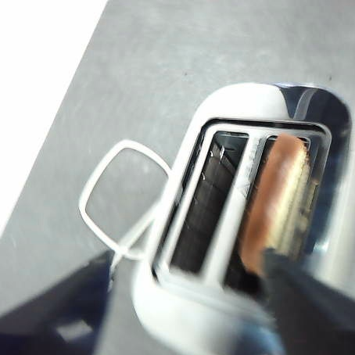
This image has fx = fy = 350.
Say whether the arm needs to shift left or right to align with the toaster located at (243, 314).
right
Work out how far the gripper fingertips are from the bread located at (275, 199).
13.2 cm
